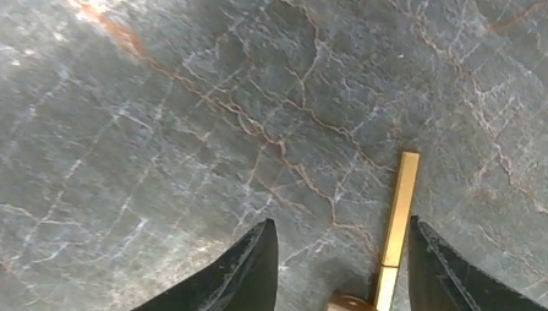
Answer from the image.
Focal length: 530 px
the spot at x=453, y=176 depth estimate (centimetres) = 17.3
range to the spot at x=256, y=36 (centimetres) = 16.2
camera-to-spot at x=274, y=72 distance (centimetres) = 16.5
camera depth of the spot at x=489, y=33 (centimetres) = 16.1
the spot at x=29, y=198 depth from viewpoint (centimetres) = 17.5
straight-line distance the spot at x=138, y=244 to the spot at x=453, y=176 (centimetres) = 10.6
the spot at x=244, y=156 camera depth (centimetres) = 17.1
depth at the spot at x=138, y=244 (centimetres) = 17.9
